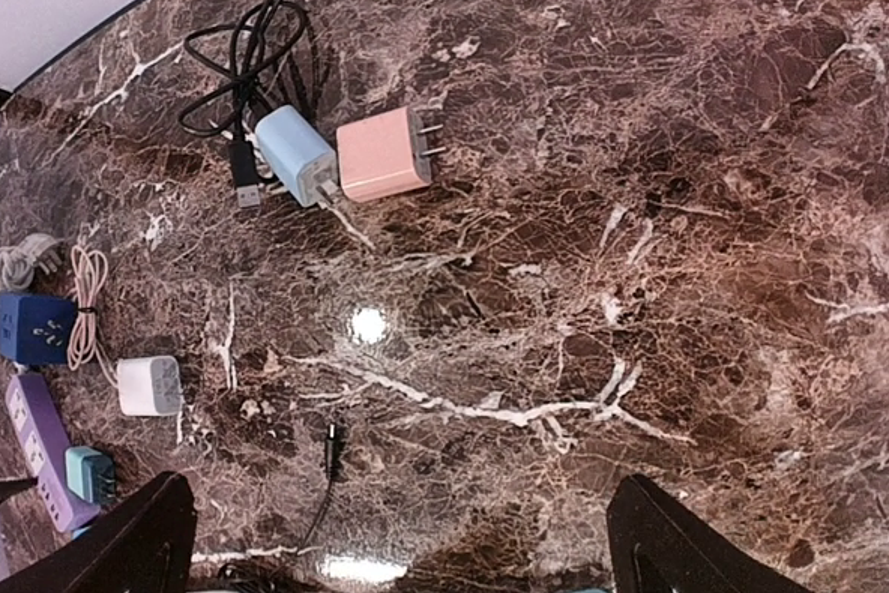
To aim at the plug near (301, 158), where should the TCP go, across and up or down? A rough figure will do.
5 cm left, 2 cm up
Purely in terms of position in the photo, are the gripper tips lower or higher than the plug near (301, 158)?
lower
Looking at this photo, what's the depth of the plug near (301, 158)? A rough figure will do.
approximately 26 cm
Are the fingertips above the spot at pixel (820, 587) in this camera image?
yes
